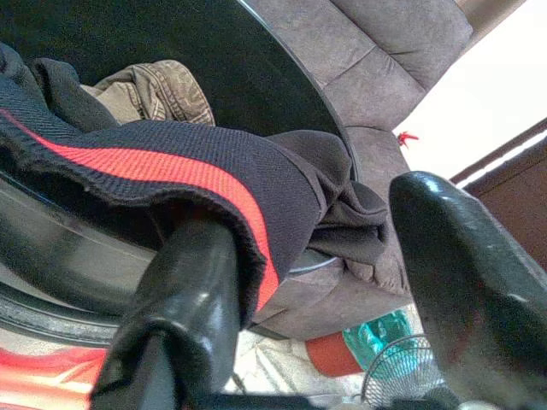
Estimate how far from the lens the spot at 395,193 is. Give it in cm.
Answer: 10 cm.
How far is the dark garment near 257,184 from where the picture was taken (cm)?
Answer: 9 cm.
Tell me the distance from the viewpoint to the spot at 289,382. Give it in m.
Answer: 0.94 m.
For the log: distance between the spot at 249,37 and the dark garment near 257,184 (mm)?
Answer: 294 mm.
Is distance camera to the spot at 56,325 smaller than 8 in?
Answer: Yes.
